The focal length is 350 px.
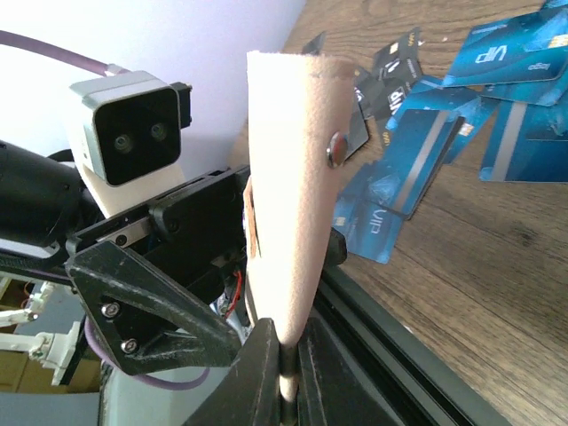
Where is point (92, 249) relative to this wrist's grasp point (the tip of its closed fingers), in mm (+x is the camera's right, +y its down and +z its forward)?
(-79, -19, 46)

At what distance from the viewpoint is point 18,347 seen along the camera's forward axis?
1119 millimetres

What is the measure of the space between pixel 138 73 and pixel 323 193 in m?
0.14

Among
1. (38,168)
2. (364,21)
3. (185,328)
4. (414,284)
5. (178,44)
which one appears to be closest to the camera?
(185,328)

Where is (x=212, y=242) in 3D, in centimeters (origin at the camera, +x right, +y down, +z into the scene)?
(-3.9, 1.7, 19.5)

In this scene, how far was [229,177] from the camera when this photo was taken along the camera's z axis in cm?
19.6

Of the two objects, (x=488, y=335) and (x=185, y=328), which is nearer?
(x=185, y=328)

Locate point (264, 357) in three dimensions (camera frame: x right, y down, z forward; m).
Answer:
(-0.004, 0.029, 0.070)

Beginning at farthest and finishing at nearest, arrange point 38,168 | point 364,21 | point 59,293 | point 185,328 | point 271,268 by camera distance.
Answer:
point 59,293 > point 364,21 > point 38,168 > point 185,328 > point 271,268

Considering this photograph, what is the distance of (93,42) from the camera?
55.9 cm

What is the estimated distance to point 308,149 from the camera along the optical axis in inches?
2.41

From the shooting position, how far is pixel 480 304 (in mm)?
198

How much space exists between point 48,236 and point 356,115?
288 mm

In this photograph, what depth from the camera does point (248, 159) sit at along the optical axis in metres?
0.56

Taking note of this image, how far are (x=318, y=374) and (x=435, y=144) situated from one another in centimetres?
24.3

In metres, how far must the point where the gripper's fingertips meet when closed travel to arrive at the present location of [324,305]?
0.22

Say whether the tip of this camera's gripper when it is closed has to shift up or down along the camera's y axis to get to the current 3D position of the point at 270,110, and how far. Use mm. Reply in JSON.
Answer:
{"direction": "up", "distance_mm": 54}

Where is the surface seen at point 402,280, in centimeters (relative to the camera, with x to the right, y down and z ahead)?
(8.6, 4.8, 24.7)

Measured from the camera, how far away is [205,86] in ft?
2.14

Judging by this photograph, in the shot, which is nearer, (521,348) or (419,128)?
(521,348)

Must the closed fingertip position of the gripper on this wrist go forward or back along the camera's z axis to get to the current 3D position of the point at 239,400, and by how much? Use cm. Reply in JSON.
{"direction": "back", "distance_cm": 4.0}

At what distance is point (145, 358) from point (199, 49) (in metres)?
0.60

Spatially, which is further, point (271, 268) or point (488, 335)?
point (488, 335)

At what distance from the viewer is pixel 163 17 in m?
0.58

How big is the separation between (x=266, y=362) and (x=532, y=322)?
17.1 cm

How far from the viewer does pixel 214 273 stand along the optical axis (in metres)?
0.20

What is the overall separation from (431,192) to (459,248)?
0.166 feet
